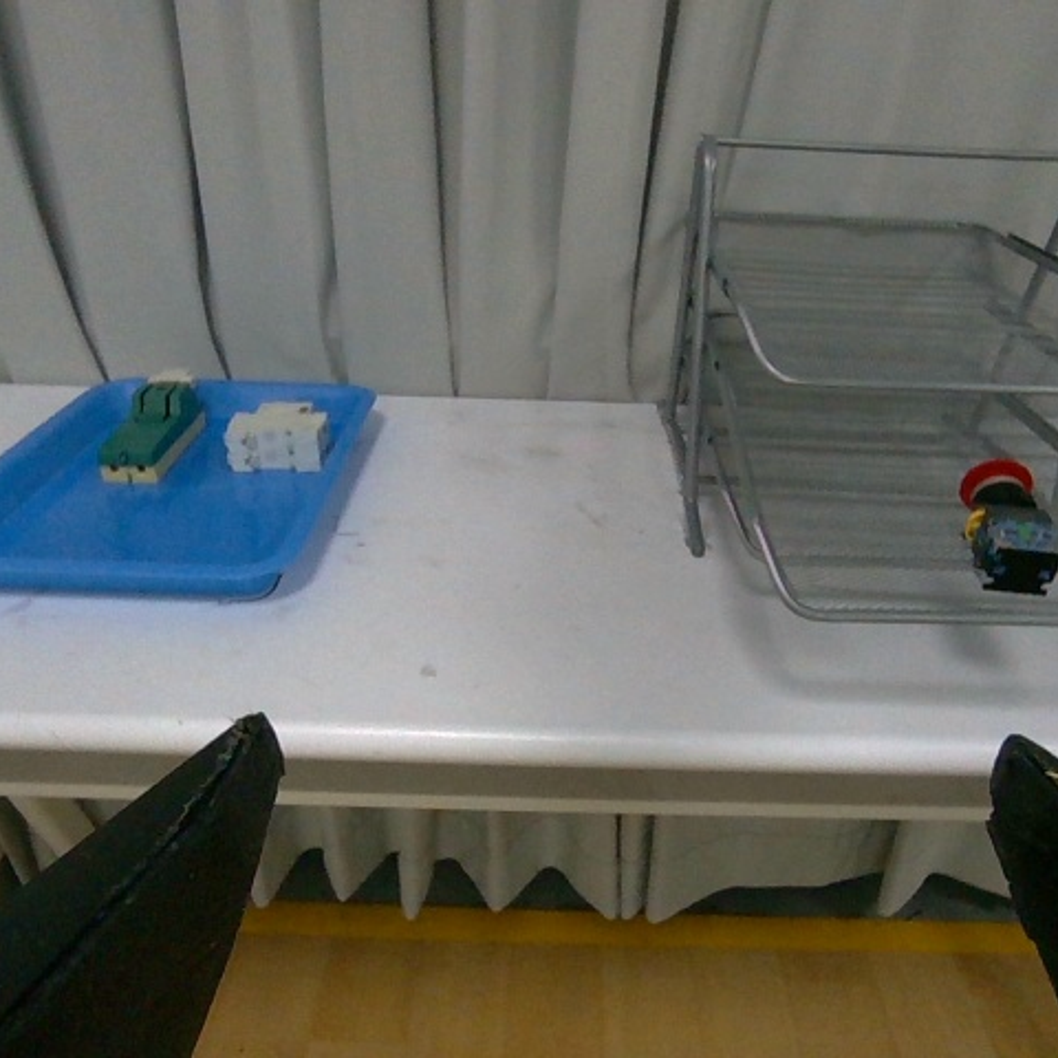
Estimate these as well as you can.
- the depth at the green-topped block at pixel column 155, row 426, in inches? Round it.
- 28 inches
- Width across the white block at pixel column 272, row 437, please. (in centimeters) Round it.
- 8 centimeters
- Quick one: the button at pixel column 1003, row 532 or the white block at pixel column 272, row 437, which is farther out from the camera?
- The white block
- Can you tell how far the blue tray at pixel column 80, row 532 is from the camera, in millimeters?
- 626 millimeters
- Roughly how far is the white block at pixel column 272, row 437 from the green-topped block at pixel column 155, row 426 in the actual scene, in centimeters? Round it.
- 10 centimeters
